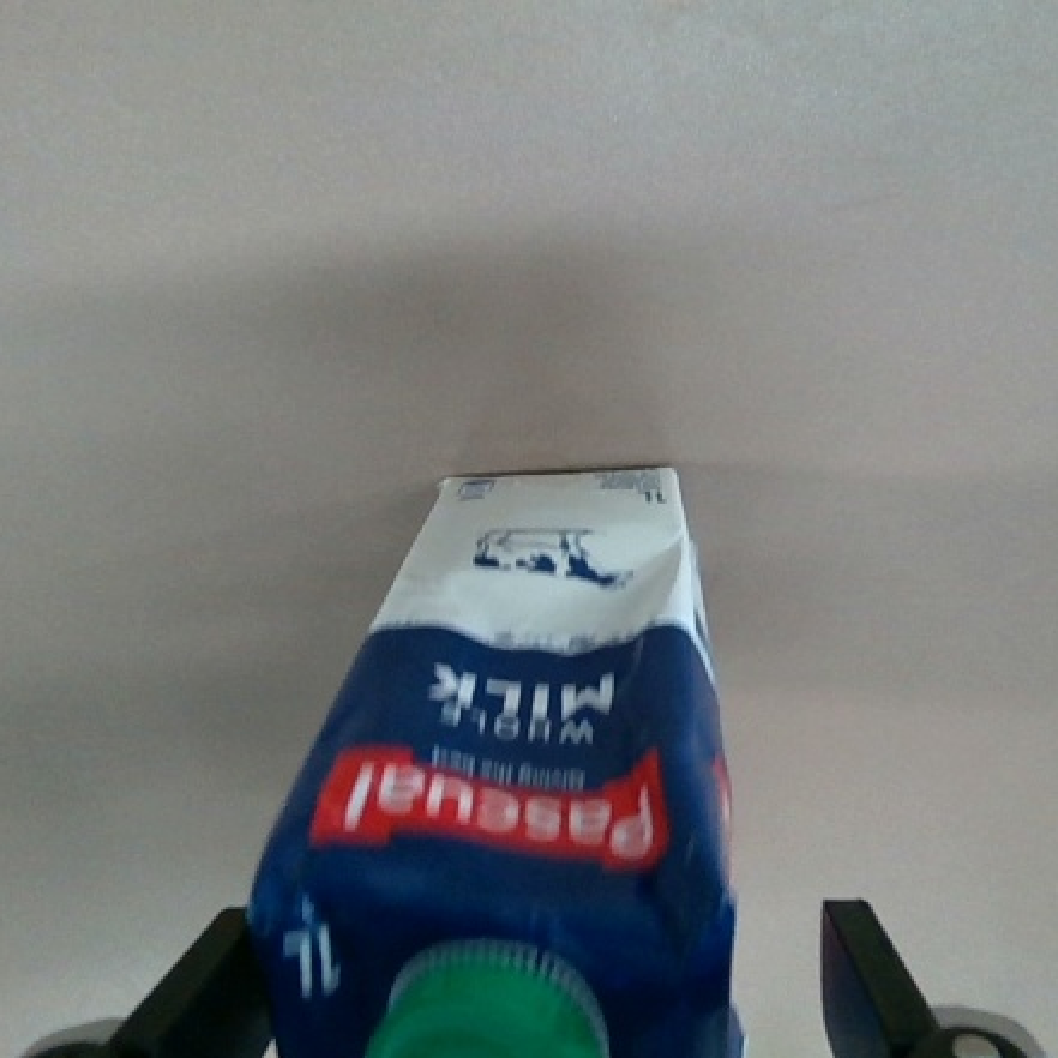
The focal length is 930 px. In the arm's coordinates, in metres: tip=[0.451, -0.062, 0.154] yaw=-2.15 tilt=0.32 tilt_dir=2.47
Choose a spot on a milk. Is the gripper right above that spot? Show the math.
Milk: pixel (517, 864)
Where the gripper would land: (586, 565)
Offset right in the image: about -0.002 m
Offset up in the image: about 0.030 m (measured parallel to the ground, though from here the point appears below the landing spot)
Image right, in the arm's axes = (cos(yaw), sin(yaw)) = (cos(-2.15), sin(-2.15)) = (-0.547, -0.837)
Image up, in the arm's axes = (-sin(yaw), cos(yaw)) = (0.837, -0.547)
Move = offset right * image right + offset up * image up = -0.002 * (-0.547, -0.837) + 0.030 * (0.837, -0.547) = (0.026, -0.015) m
New position = tip + move = (0.451, -0.062) + (0.026, -0.015) = (0.477, -0.077) m
Length of the move = sqrt(0.026^2 + (-0.015)^2) = 0.030 m
Lined up (within 0.02 m)? 0.030 >= 0.02, so no
